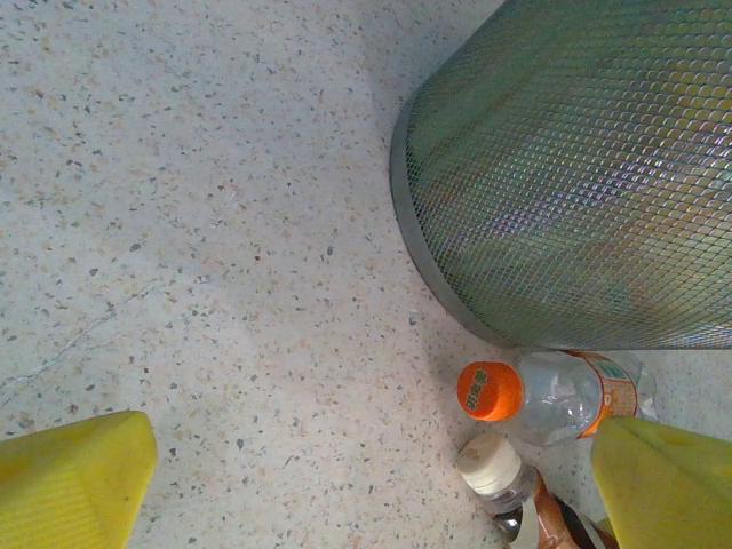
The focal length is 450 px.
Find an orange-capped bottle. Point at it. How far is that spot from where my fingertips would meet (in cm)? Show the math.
Where the fingertips would meet: pixel (371, 437), depth: about 9.3 cm
Orange-capped bottle: pixel (538, 395), depth: about 24.3 cm
Ahead = object depth - fingertip depth = 24.3 - 9.3 = 15.0 cm
Right of the fingertips: about 9.3 cm
Down from the fingertips: about 3.2 cm
Total distance = sqrt(ahead^2 + right^2 + down^2) = sqrt(15.0^2 + 9.3^2 + 3.2^2) = 17.9 cm
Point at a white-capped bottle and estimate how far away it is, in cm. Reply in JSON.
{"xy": [493, 463], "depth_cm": 25.0}
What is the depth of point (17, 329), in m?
0.163
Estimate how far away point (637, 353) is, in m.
0.384
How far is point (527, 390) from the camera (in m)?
0.240
